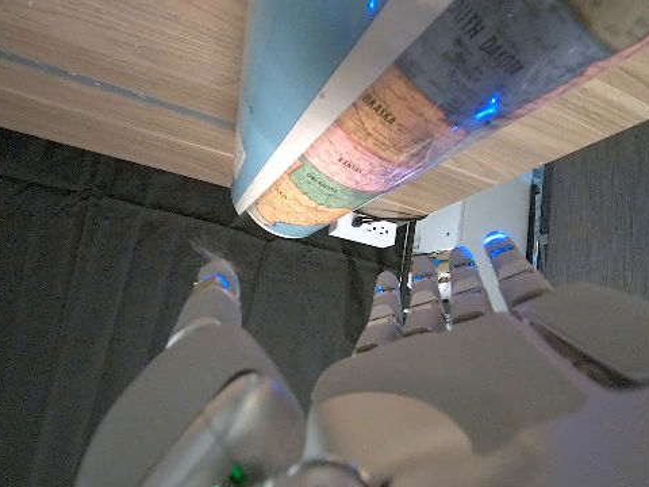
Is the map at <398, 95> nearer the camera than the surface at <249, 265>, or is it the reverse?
The map at <398, 95>
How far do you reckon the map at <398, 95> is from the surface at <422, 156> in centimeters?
~4.5cm
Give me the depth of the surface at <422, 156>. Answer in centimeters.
~15.4cm
